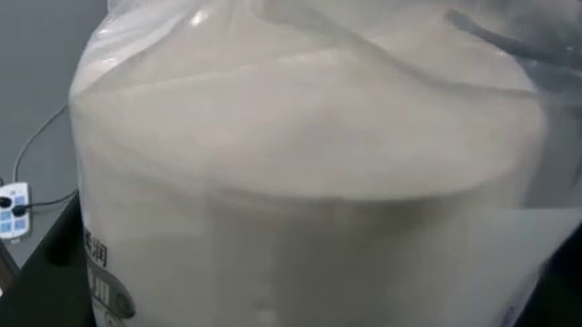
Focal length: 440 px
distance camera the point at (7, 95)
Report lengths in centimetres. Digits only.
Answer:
148.0
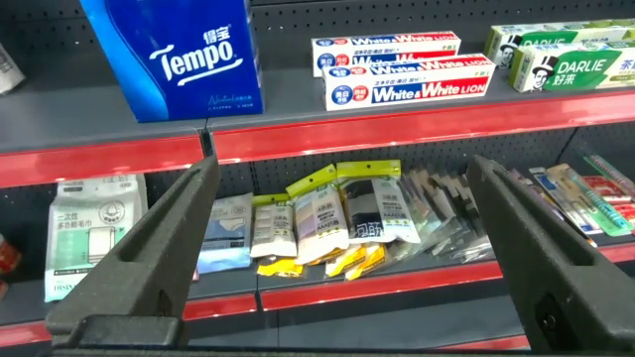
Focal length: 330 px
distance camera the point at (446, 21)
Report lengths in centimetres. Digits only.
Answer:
61.0
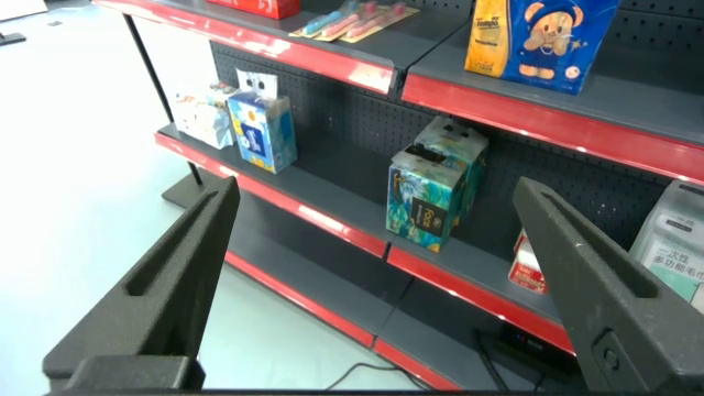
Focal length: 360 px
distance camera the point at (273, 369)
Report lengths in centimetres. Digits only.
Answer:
105.0
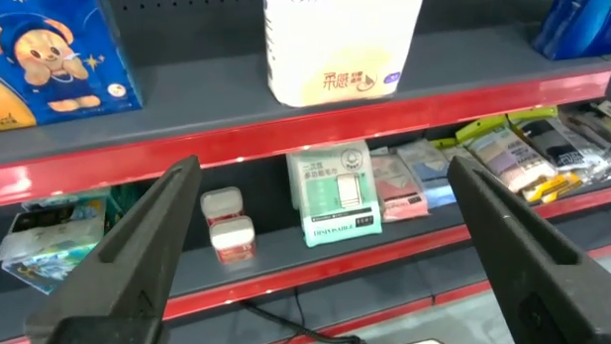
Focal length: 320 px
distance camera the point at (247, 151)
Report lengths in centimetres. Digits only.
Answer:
36.2
